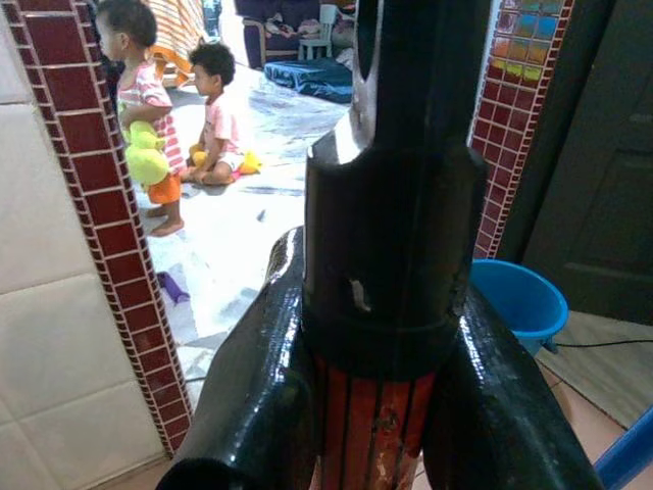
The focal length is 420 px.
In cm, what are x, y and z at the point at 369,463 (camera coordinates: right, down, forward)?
(0.7, 3.7, 6.9)

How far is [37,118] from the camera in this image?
1.525ft

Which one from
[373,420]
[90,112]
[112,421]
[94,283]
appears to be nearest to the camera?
[373,420]

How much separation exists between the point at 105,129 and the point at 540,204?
1.031 m

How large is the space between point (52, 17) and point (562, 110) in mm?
989

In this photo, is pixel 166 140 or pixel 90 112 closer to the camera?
pixel 90 112

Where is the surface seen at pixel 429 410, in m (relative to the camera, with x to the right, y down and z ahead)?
(0.016, 0.026, 0.065)

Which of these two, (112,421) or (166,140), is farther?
(166,140)

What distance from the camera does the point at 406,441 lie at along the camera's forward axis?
0.067 meters

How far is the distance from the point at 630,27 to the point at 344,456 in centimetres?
112.7

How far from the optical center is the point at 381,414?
0.207 feet

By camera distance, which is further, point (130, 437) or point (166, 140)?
point (166, 140)

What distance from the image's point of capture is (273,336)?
0.198 ft

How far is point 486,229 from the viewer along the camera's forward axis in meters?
1.147

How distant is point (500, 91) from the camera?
0.990m

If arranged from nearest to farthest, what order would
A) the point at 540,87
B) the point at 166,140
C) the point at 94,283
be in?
the point at 94,283, the point at 540,87, the point at 166,140

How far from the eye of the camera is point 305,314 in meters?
0.063

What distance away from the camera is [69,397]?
66.6 centimetres

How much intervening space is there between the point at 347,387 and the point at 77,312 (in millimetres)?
654

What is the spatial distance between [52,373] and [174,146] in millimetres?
975

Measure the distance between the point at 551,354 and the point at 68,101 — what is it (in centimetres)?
119.1

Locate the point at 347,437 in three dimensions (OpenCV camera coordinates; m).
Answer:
(0.003, 0.031, 0.067)

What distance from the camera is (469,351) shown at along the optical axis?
6.1 centimetres
